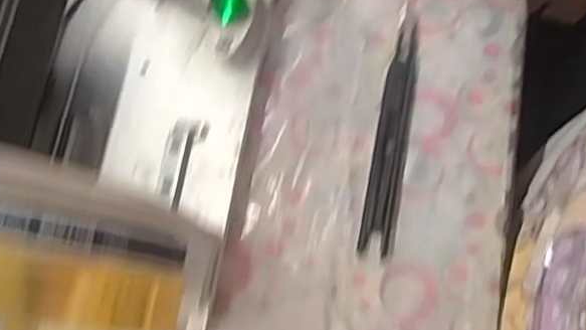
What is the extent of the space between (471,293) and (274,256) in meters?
0.117

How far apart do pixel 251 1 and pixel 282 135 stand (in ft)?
0.274

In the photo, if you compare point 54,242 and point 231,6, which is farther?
point 231,6

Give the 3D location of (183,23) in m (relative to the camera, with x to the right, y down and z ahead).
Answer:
(-0.069, -0.089, 0.432)

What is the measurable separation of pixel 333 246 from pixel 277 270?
0.115ft

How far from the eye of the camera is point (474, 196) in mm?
396

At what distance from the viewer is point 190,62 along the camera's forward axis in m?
0.429

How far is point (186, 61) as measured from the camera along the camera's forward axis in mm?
430

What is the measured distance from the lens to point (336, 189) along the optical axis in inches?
16.25

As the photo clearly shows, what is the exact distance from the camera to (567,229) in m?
0.295

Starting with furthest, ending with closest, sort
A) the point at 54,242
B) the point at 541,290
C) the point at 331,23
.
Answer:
the point at 331,23, the point at 541,290, the point at 54,242

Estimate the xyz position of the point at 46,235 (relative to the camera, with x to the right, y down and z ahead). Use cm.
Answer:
(-7.8, 2.2, 22.7)

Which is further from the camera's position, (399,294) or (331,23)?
(331,23)

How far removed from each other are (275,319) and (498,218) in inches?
5.60

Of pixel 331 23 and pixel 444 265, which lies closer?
pixel 444 265

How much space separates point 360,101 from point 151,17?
14.3 cm

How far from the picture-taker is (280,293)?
39.9 cm

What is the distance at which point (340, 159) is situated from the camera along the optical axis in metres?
0.416

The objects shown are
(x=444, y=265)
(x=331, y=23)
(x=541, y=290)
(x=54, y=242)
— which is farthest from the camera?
(x=331, y=23)

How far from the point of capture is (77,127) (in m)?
0.435

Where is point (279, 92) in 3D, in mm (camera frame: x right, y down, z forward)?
(-8, -46, 431)

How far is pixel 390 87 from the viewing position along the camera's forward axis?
0.420m

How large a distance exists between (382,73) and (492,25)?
76 mm
